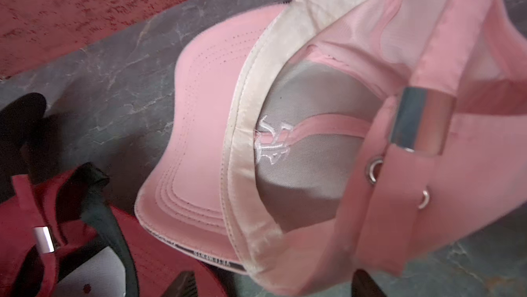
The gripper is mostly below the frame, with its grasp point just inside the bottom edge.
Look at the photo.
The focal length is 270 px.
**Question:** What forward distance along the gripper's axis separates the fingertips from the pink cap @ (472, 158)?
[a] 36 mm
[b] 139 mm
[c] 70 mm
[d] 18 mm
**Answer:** d

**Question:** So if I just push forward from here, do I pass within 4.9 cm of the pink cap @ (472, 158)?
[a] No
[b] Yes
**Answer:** a

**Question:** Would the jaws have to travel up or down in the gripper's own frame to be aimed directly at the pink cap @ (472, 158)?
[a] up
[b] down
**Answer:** a

